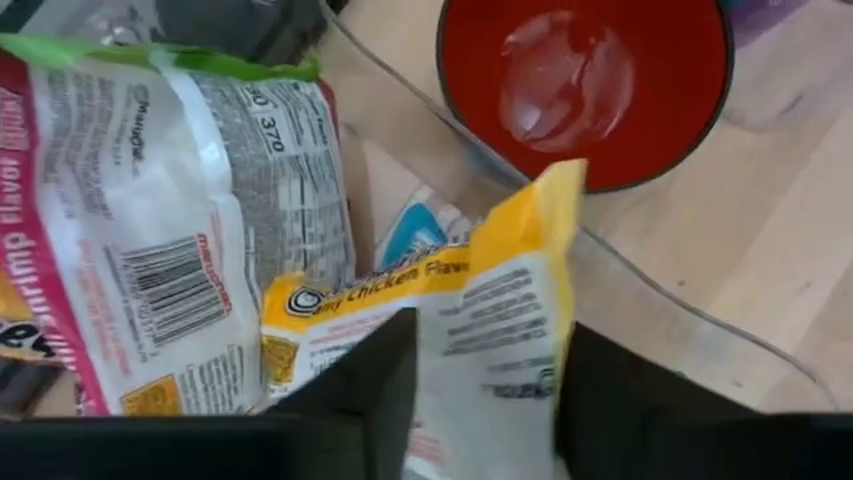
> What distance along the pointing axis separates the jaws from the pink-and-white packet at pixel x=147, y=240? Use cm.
1.8 cm
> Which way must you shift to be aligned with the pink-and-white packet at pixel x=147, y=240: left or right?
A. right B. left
B
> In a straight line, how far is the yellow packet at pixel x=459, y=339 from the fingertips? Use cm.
1.3 cm
